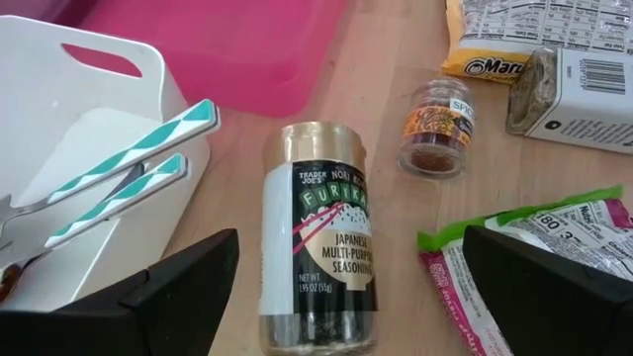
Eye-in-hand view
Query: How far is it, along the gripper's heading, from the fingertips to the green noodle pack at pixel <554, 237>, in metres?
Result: 0.043 m
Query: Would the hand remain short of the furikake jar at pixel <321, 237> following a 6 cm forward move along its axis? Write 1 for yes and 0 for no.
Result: 0
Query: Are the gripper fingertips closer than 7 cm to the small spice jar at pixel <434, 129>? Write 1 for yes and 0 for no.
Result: 0
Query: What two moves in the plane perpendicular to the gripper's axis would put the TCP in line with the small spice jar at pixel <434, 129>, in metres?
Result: right: 0.055 m and up: 0.021 m
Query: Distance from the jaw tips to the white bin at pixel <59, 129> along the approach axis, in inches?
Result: 5.7 in
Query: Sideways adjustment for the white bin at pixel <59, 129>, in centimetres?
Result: left: 21.0 cm
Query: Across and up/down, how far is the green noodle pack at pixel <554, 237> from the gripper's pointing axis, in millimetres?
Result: right: 107 mm and down: 26 mm
